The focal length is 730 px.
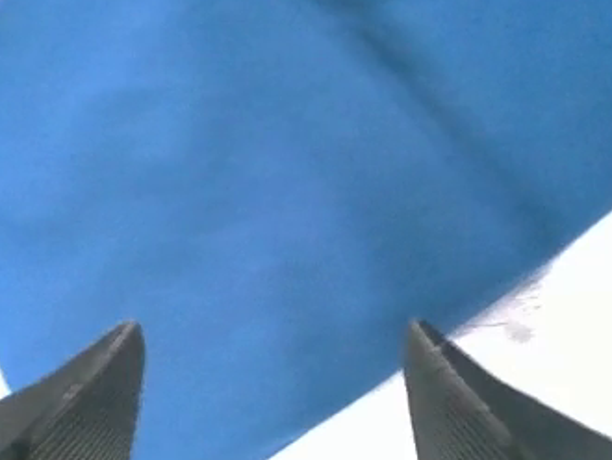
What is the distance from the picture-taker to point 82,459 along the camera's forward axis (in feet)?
0.332

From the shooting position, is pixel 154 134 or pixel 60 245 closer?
pixel 154 134

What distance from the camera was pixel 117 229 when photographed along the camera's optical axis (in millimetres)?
258

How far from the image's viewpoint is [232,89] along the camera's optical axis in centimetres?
23.1

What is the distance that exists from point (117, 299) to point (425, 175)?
122 millimetres

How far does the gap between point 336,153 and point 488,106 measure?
0.149 ft

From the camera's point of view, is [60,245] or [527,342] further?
[60,245]

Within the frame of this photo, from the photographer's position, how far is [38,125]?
0.923 feet

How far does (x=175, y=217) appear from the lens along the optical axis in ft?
0.805

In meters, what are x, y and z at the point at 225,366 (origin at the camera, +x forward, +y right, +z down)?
(0.233, -0.026, 0.044)

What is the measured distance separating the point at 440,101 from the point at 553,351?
0.071 metres

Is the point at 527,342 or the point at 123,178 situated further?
the point at 123,178

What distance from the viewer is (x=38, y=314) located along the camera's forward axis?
0.279m

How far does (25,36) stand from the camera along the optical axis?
292 millimetres

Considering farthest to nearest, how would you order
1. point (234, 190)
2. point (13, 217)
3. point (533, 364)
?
point (13, 217), point (234, 190), point (533, 364)

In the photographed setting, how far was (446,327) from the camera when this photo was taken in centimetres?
19.2

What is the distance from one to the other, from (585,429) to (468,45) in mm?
124

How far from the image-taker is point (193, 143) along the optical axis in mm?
240

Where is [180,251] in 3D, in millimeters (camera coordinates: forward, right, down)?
(244, -42, 7)

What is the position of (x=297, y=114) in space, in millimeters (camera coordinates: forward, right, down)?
(219, -3, -35)

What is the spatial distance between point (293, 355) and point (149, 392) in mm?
60

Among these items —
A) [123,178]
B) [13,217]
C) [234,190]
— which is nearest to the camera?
[234,190]

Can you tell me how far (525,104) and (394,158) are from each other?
38 mm
